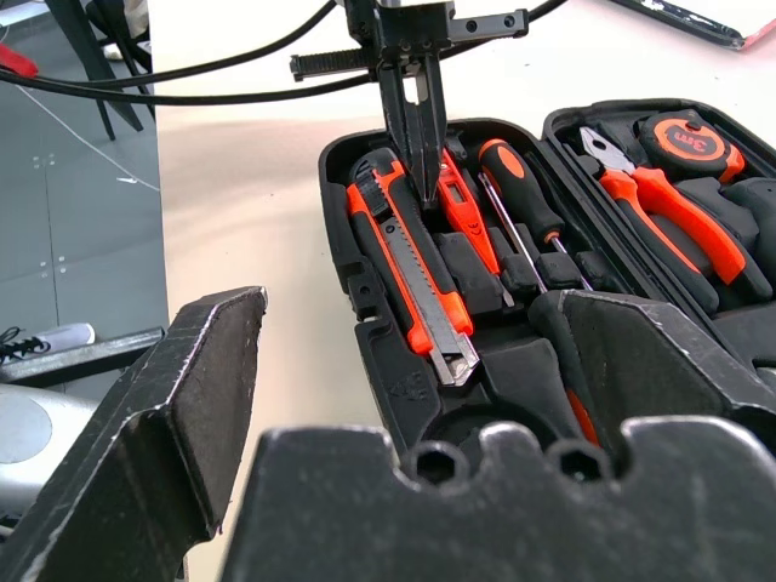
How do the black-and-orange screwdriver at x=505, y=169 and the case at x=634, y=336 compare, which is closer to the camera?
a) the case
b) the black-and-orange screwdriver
a
